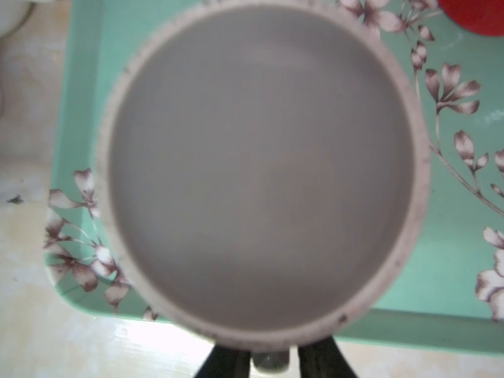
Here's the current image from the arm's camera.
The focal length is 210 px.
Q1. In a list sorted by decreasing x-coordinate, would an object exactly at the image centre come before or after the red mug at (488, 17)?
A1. After

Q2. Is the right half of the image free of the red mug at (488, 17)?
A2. No

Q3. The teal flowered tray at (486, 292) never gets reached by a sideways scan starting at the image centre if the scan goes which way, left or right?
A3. Left

